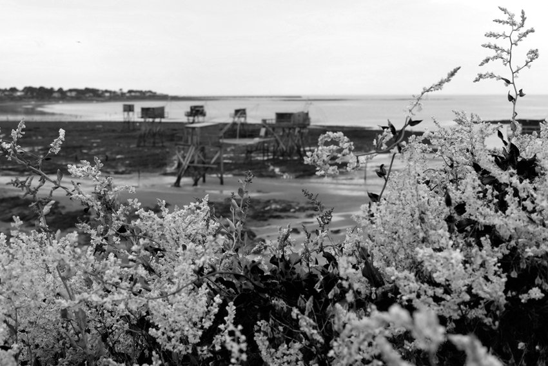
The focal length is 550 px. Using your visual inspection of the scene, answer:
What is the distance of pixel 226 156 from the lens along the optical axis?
123 ft

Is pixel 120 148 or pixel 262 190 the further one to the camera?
pixel 120 148

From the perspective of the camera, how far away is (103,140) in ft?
160

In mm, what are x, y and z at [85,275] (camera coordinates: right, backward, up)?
(-796, -2330, -389)

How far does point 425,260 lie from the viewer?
4.89 ft

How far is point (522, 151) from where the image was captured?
2.89 m

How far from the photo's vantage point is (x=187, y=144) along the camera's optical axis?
2870cm

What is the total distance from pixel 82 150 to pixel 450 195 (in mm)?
41415

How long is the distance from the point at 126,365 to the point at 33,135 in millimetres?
53618

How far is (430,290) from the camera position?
159 centimetres

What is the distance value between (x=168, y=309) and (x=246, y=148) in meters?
38.0

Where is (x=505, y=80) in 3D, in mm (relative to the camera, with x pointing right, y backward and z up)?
(1135, -2711, 503)

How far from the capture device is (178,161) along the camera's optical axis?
3144 cm

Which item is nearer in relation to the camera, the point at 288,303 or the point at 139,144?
the point at 288,303

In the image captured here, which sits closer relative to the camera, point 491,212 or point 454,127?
point 491,212

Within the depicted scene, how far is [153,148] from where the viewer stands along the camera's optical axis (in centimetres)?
4212

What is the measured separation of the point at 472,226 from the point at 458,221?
0.08 meters

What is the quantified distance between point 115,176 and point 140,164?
4.40 meters

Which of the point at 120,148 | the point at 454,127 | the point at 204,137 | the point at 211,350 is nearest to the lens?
the point at 211,350

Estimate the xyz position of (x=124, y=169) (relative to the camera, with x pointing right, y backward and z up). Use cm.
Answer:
(-834, -3086, 76)

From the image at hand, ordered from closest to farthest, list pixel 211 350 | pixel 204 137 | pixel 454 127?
pixel 211 350
pixel 454 127
pixel 204 137

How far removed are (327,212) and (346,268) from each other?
3.36ft

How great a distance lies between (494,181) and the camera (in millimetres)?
2195
